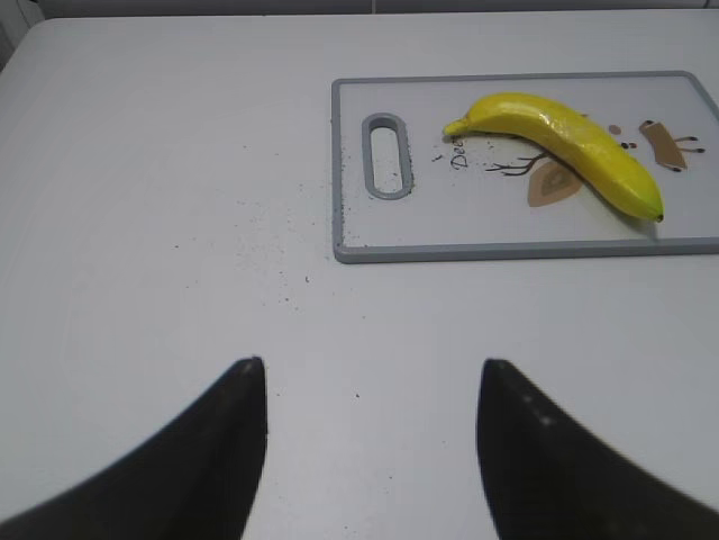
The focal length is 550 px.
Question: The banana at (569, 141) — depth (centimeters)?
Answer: 45.1 centimeters, roughly.

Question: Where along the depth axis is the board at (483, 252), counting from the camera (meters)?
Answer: It's 0.414 meters away.

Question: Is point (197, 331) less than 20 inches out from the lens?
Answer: yes

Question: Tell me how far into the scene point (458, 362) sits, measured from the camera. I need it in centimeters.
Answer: Maybe 36.2 centimeters.

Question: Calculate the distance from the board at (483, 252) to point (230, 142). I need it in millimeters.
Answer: That's roughly 253 millimeters.

